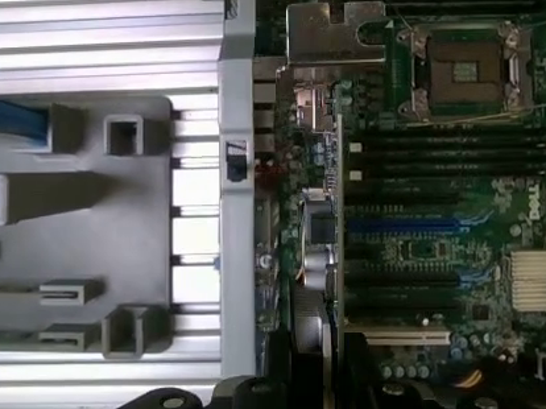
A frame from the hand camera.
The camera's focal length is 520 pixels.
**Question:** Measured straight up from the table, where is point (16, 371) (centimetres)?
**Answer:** Its height is 0.0 cm.

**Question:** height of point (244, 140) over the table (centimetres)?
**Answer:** It's 16.0 cm up.

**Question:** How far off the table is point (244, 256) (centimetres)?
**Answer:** It's 16.1 cm up.

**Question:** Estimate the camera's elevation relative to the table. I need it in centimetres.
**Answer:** The camera is at 41.2 cm.

